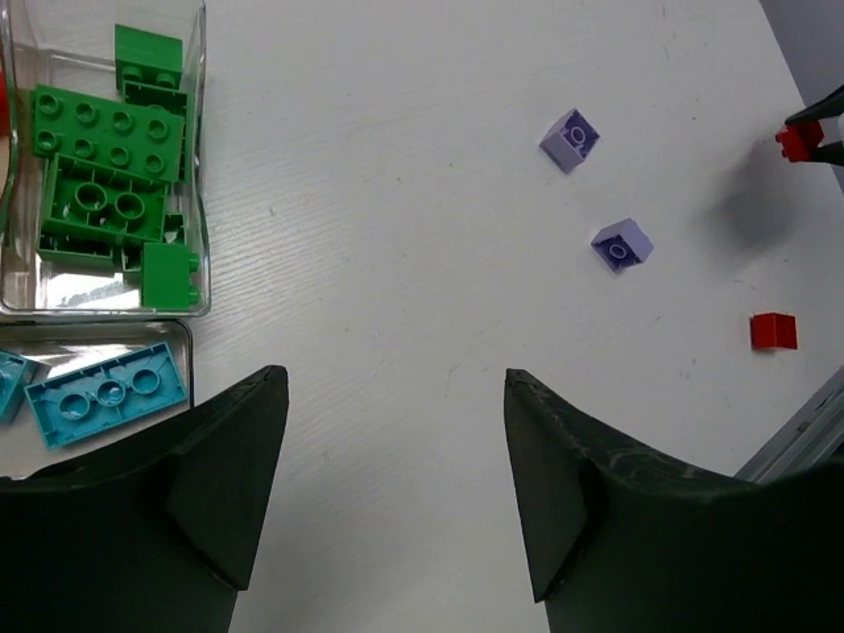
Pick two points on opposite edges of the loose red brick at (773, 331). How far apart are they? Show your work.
True size ≈ 3.4 cm
Edge pixels: (773, 313), (773, 350)
Apparent size = 350 - 313 = 37 px
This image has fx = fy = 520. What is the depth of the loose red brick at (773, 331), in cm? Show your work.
Depth = focal length * true size / apparent size = 520 * 3.4 / 37 = 47.8 cm
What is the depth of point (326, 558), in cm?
30.2
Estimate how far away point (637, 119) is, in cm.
45.9
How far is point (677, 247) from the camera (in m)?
0.458
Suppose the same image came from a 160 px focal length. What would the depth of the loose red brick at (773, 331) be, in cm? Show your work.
Depth = focal length * true size / apparent size = 160 * 3.4 / 37 = 14.7 cm
